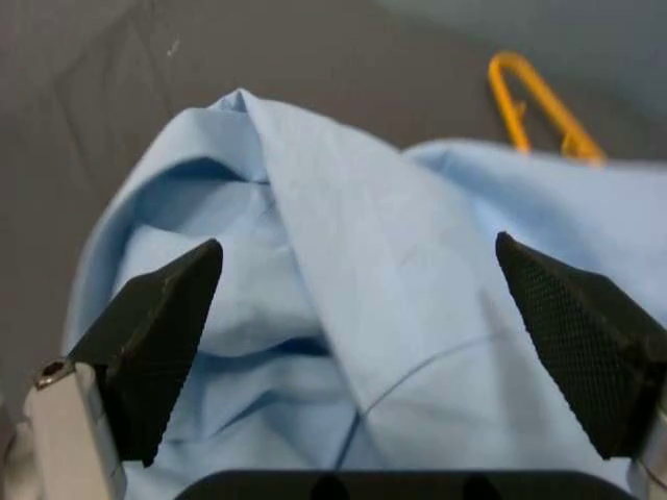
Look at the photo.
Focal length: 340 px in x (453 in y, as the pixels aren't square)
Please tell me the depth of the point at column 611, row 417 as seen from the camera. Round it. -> 0.07 meters
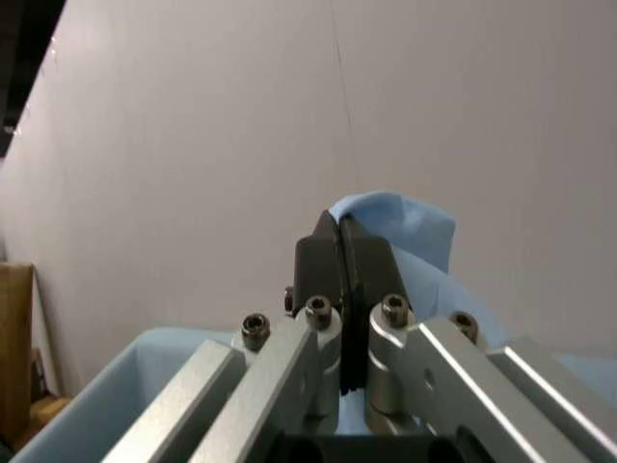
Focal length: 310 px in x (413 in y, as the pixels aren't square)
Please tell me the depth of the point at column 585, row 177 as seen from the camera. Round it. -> 0.47 meters
